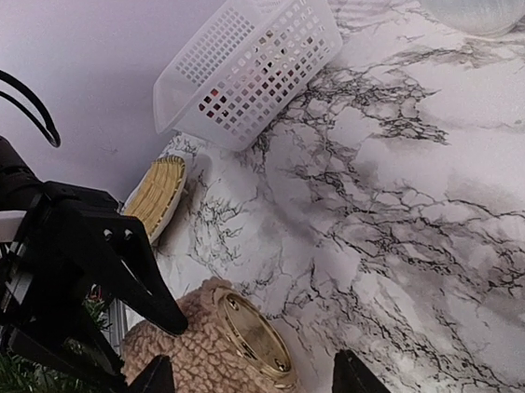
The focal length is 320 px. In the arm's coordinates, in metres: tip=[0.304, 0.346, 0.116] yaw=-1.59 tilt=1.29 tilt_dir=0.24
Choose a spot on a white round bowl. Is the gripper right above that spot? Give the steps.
White round bowl: pixel (473, 6)
Spot straight below the gripper: (378, 391)
Gap right in the image ≈ 0.173 m
Gap up in the image ≈ 0.188 m
Image right, in the arm's axes = (cos(yaw), sin(yaw)) = (cos(-1.59), sin(-1.59)) = (-0.019, -1.000)
Image up, in the arm's axes = (-sin(yaw), cos(yaw)) = (1.000, -0.019)
Move = gap right × image right + gap up × image up = 0.173 × (-0.019, -1.000) + 0.188 × (1.000, -0.019) = (0.185, -0.177) m
Goal = tip + move = (0.304, 0.346) + (0.185, -0.177) = (0.489, 0.169) m
Length of the move = √(0.185² + (-0.177)²) = 0.256 m
Lined up (within 0.02 m)? 0.256 ≥ 0.02, so no
